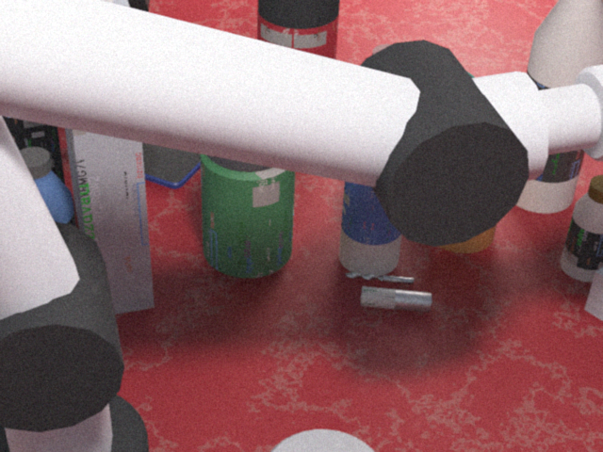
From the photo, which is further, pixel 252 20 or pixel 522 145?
pixel 252 20

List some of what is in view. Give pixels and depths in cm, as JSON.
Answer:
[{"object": "battery", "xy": [396, 299], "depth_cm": 94.6}]

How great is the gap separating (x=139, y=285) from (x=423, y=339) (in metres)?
0.263

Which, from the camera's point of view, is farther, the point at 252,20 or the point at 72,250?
the point at 252,20

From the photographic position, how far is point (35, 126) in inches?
39.77

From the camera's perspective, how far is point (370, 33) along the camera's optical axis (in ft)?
4.529

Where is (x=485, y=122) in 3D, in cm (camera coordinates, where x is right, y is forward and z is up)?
(11.4, 62.9, 6.4)

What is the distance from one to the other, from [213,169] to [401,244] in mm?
229

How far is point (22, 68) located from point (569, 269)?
63.5cm

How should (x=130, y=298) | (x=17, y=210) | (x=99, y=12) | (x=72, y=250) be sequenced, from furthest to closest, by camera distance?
(x=130, y=298) > (x=72, y=250) > (x=17, y=210) > (x=99, y=12)

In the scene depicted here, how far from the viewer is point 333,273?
994 millimetres

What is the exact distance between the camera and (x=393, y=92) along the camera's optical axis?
0.645 m

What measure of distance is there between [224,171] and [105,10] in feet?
1.152

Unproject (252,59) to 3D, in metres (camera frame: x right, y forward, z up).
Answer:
(-0.029, 0.599, 0.098)

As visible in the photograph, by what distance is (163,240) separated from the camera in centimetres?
102.4

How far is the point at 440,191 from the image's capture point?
0.655 metres

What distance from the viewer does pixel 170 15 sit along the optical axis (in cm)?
139.9

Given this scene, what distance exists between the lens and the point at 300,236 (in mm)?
1037
